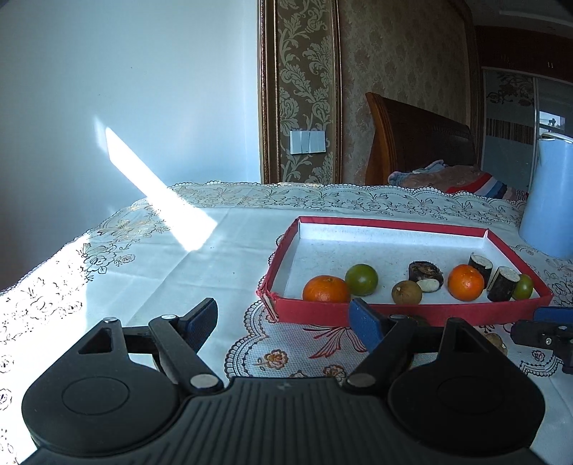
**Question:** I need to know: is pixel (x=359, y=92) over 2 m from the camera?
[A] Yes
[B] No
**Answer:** [B]

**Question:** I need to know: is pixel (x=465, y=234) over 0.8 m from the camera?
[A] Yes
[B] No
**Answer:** [B]

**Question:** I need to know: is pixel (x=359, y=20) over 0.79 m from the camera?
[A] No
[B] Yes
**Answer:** [B]

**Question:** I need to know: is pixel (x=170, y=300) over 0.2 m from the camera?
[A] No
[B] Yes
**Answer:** [B]

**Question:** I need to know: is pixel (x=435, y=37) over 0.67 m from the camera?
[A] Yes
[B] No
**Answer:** [A]

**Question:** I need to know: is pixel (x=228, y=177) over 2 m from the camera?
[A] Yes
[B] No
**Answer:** [B]

